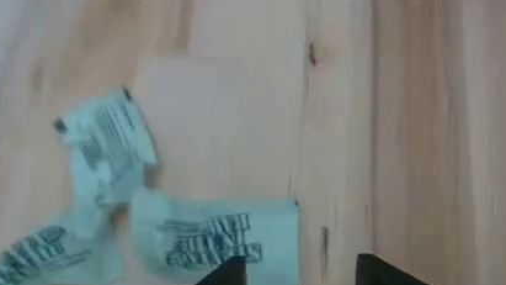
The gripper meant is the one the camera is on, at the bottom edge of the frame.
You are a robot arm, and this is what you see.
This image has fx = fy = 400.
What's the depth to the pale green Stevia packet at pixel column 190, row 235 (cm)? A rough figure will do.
Around 14 centimeters.
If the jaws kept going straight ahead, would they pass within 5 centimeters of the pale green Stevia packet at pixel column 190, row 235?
yes
